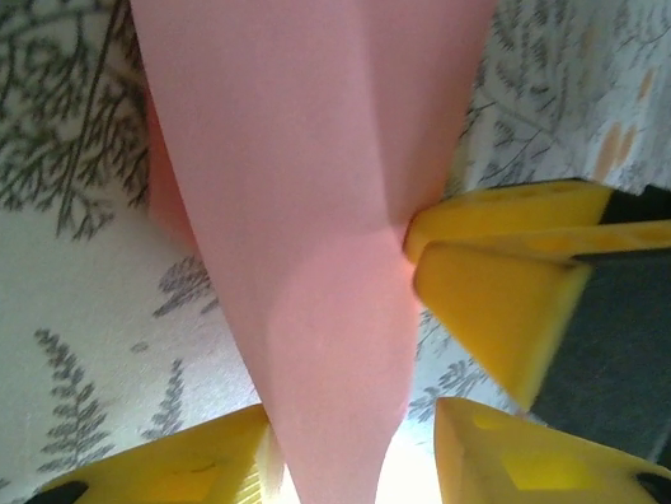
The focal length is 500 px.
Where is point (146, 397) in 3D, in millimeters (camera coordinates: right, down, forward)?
(-37, 29, 99)

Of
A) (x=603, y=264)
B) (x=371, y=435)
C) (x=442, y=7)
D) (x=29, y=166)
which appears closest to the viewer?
(x=29, y=166)

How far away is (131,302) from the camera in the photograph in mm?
89

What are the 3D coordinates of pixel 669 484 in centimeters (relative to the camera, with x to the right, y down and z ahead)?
(4.1, 2.9, 6.0)

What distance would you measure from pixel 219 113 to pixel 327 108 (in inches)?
1.07

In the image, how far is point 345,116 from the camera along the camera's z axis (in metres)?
0.110

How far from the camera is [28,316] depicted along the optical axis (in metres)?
0.076

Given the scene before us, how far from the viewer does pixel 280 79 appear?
9.3 cm

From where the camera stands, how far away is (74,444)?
9.1cm

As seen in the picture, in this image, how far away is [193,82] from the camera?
3.19 inches

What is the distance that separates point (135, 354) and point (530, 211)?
114 mm

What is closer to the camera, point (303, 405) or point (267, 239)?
point (267, 239)

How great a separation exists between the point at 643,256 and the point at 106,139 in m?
0.100

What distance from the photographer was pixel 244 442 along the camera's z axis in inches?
2.97

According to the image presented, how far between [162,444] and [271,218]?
0.158ft

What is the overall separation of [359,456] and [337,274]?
0.077m

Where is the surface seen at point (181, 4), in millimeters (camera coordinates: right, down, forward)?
(-23, -38, 75)

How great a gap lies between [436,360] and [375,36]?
137 mm

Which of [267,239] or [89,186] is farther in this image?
[267,239]

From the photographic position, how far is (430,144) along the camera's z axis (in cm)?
14.0

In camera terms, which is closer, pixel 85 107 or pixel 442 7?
pixel 85 107

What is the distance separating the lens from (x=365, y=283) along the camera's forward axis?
5.51 inches

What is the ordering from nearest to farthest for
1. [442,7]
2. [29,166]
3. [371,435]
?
[29,166] < [442,7] < [371,435]
